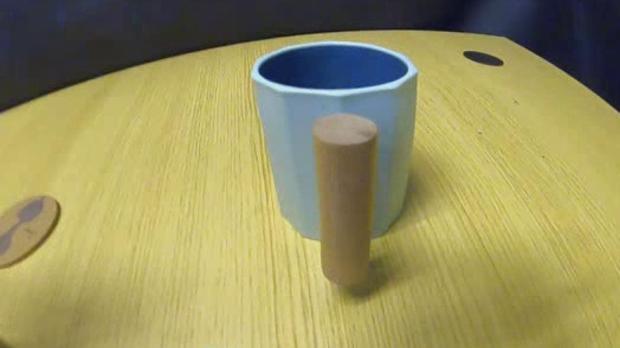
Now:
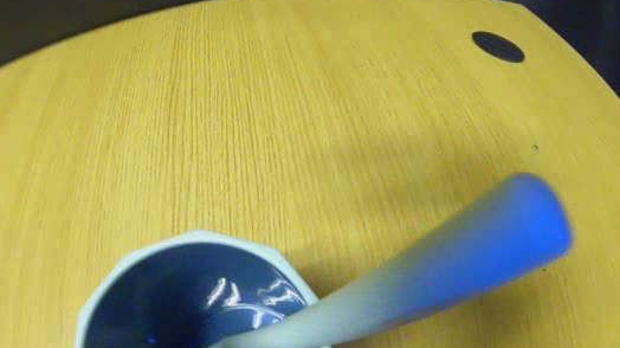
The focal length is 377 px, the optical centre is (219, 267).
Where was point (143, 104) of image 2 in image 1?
[230, 86]
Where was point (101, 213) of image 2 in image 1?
[202, 135]
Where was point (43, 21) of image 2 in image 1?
[137, 42]
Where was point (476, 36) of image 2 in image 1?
[467, 54]
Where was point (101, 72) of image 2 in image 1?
[190, 74]
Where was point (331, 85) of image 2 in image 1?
hidden
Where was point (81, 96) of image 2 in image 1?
[175, 86]
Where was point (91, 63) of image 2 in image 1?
[180, 71]
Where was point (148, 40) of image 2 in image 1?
[225, 59]
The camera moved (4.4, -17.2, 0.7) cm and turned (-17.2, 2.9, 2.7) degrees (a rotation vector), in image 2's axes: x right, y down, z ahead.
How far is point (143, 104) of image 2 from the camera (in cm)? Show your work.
Match in image 1: (230, 86)
Lens distortion: too large to triangulate
Estimated depth ≈ 27.9 cm
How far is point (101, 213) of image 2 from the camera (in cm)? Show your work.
Match in image 1: (202, 135)
Lens distortion: too large to triangulate
Estimated depth ≈ 24.8 cm
